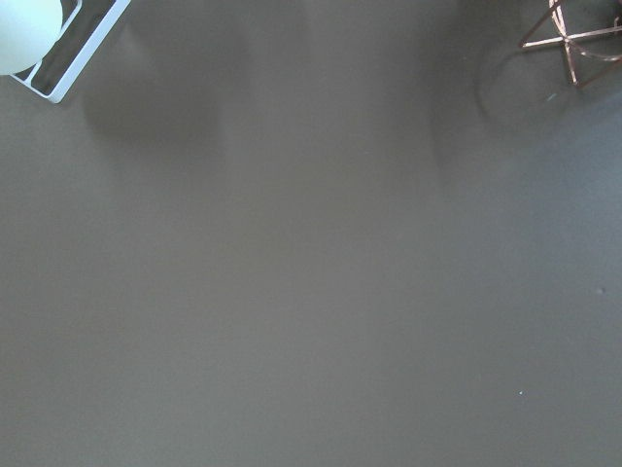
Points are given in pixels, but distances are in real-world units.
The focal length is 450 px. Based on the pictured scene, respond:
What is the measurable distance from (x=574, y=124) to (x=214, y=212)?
0.316 meters

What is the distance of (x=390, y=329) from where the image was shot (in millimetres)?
377

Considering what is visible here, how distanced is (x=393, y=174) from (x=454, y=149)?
0.056 metres

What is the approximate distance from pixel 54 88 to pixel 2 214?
0.393ft

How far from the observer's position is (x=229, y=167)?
0.390m

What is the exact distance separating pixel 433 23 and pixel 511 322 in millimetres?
263

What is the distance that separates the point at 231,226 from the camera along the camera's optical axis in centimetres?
38.7

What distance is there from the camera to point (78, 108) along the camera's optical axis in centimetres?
39.7

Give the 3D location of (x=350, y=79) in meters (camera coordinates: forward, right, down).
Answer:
(0.391, 0.034, -0.136)

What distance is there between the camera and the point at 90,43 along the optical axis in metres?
0.398

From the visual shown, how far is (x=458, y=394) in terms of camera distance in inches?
14.63

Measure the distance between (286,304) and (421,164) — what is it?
16.4cm

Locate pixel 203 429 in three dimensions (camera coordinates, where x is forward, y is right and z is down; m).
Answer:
(0.376, -0.090, 0.161)

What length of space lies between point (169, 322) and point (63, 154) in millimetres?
174

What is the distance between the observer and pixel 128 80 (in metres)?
0.397

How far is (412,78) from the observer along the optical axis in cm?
39.0

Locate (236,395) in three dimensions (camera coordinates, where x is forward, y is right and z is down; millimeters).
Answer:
(377, -62, 133)

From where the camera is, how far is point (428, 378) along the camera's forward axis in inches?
14.69
